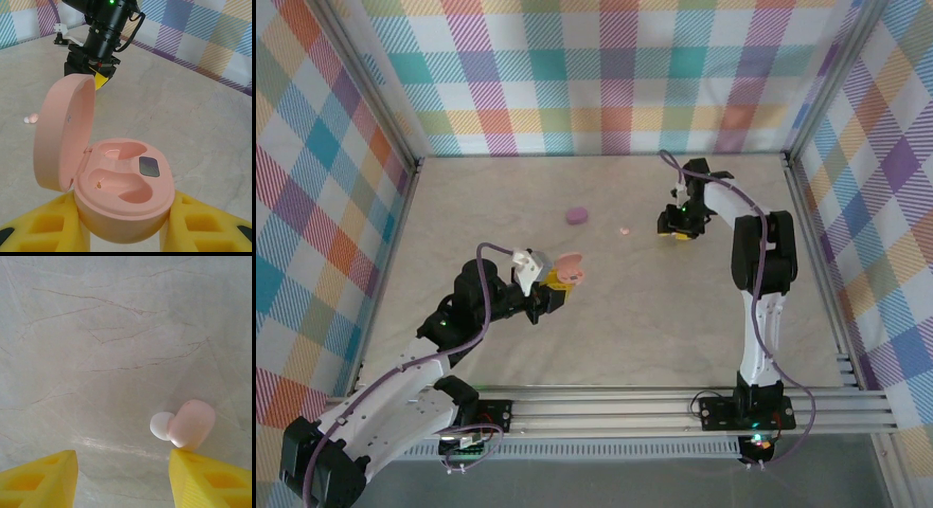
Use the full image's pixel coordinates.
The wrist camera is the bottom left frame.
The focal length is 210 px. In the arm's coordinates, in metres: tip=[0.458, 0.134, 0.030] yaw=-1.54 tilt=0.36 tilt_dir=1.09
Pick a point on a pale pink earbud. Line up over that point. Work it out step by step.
Pale pink earbud: pixel (191, 424)
Going straight down, the gripper lands at: (131, 441)
Error right in the picture ≈ 0.028 m
Error up in the picture ≈ 0.018 m
Picture right, in the arm's axes = (cos(yaw), sin(yaw)) = (cos(-1.54), sin(-1.54)) = (0.031, -1.000)
Picture up, in the arm's axes = (-sin(yaw), cos(yaw)) = (1.000, 0.031)
Move = error right × picture right + error up × picture up = 0.028 × (0.031, -1.000) + 0.018 × (1.000, 0.031) = (0.019, -0.027) m
Goal = tip + move = (0.458, 0.134) + (0.019, -0.027) = (0.477, 0.107) m
Distance to move = √(0.019² + (-0.027)²) = 0.033 m
Lined up already (within 0.02 m)? 0.033 ≥ 0.02, so no
